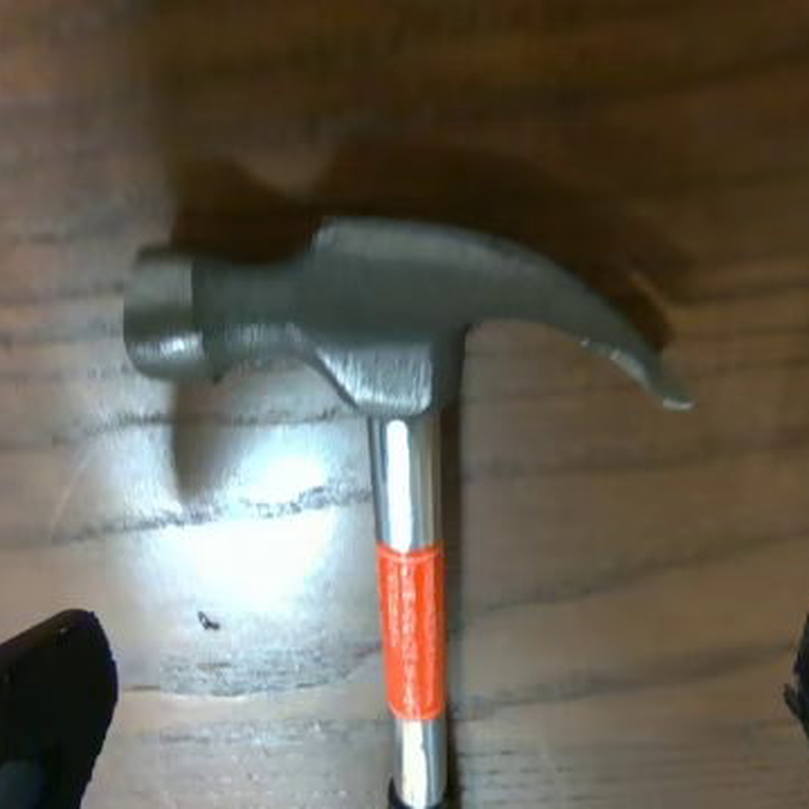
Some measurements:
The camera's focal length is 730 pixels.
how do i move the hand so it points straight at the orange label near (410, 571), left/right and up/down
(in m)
0.004 metres to the left / 0.007 metres up

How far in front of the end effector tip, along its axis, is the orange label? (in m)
~0.011 metres

